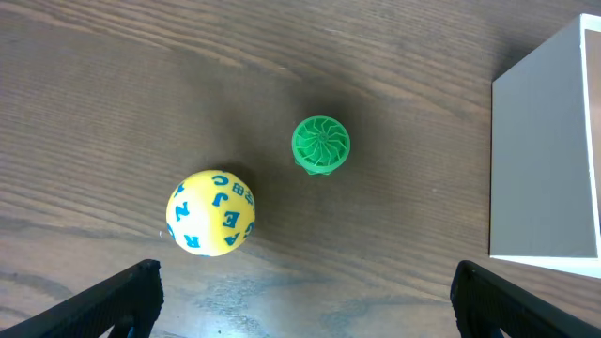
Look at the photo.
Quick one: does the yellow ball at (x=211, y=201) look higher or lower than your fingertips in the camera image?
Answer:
In the camera image, the yellow ball at (x=211, y=201) appears higher than the fingertips.
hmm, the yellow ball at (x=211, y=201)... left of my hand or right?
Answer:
Should be left.
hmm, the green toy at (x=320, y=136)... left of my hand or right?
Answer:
Should be right.
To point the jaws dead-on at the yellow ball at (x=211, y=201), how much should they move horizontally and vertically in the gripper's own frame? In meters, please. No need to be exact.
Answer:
You'd move 0.06 meters left and 0.04 meters down.
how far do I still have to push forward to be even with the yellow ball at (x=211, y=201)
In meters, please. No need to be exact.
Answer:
The yellow ball at (x=211, y=201) is 0.11 meters ahead.
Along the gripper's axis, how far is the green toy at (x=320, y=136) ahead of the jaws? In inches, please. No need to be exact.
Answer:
Around 7 inches to go.
